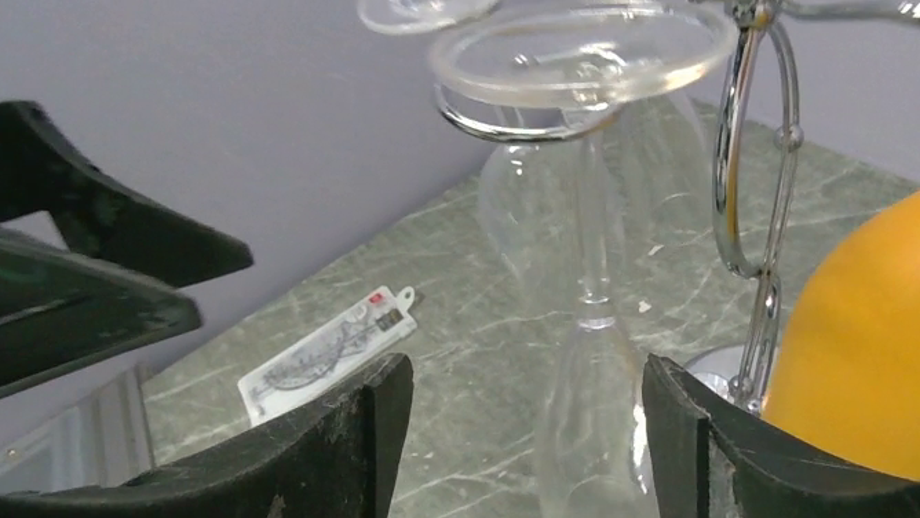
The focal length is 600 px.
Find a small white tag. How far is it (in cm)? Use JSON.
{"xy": [375, 324], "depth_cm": 59.8}
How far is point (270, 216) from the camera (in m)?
0.645
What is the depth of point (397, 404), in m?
0.135
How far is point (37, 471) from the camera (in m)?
0.578
